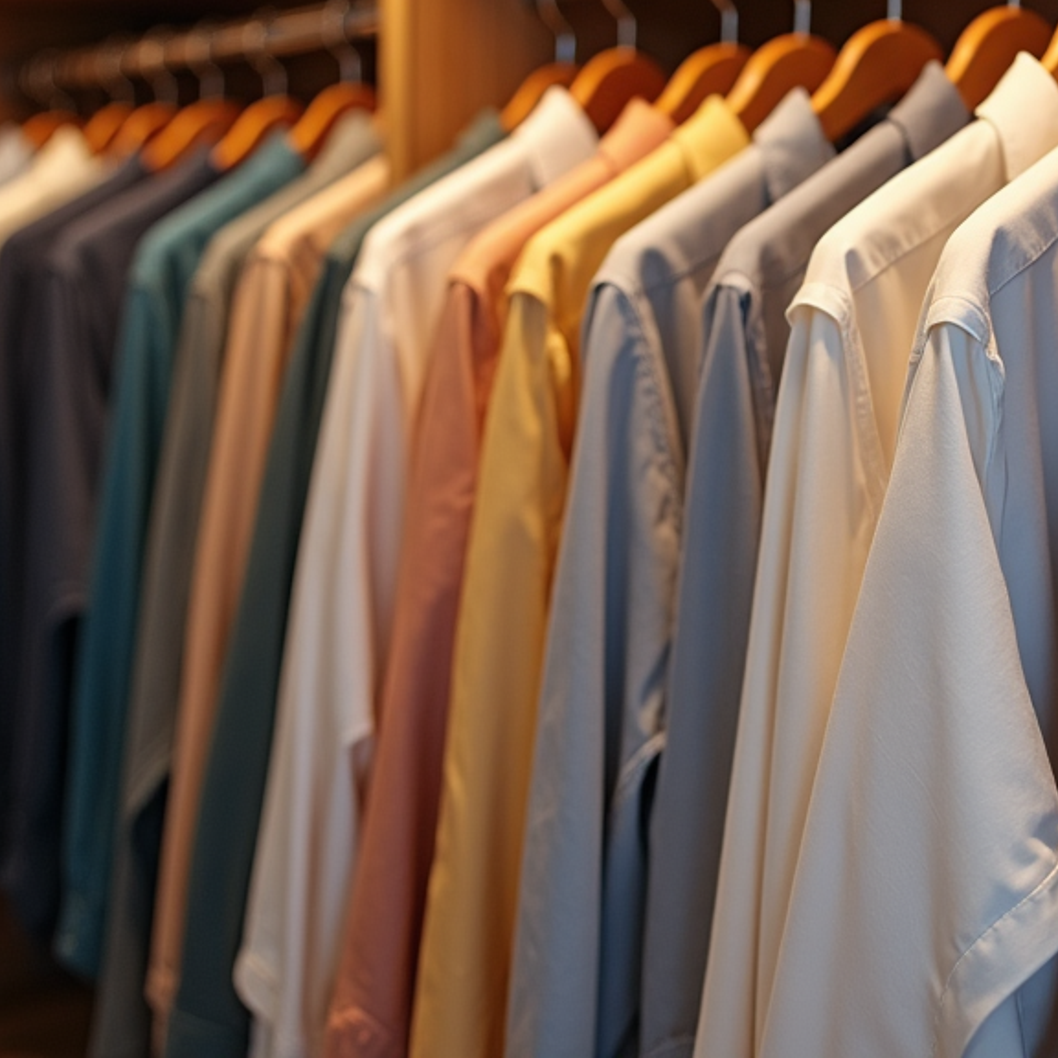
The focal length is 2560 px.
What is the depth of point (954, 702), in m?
1.28
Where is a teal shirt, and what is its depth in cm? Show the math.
Pixel: (129, 535)
Edges: (61, 959), (269, 140)
Size in pixels = √((269 − 61)² + (959 − 140)²) = 845 px
Real size ≈ 63.1 cm
Distance = focal length × real size / size in pixels = 2560 × 63.1 / 845 = 191.2 cm
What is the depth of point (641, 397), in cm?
150.7
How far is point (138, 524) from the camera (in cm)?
192.0
